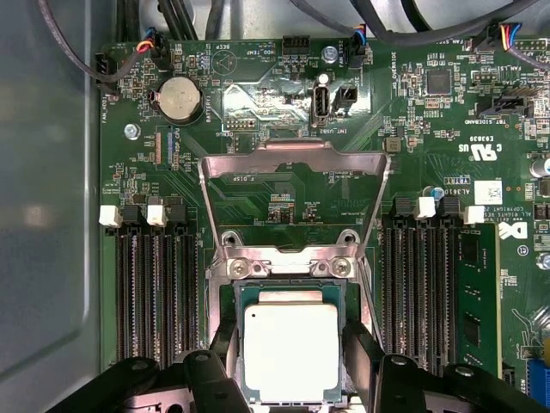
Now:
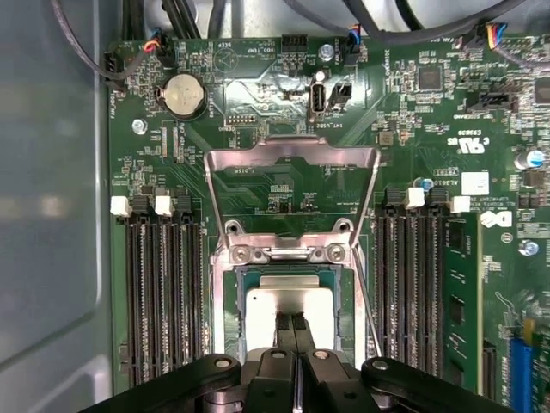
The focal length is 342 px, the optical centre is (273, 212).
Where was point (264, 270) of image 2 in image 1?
[263, 285]
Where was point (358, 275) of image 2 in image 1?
[365, 291]
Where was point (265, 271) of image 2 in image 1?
[265, 286]
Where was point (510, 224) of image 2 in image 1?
[525, 236]
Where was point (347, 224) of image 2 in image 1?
[352, 236]
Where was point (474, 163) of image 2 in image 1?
[487, 170]
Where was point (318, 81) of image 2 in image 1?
[321, 84]
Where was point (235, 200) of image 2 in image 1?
[232, 210]
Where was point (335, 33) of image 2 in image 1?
[340, 33]
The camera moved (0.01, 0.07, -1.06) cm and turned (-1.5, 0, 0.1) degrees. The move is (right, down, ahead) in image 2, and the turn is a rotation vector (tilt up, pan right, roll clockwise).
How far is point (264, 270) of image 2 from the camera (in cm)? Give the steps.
Same point in image 1: (263, 285)
Lens distortion: small
With the camera's turn undone = (263, 285) rotated by (1.5, 0, -0.1) degrees = (263, 276)
Shift in y = 276 - 270 = 6 px, too small to triangulate
Estimated depth ≈ 16.9 cm
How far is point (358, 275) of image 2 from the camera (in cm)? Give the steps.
Same point in image 1: (365, 291)
Lens distortion: small
With the camera's turn undone = (365, 291) rotated by (1.5, 0, -0.1) degrees = (365, 281)
Shift in x = 365 - 358 = 7 px, too small to triangulate
Estimated depth ≈ 17.1 cm
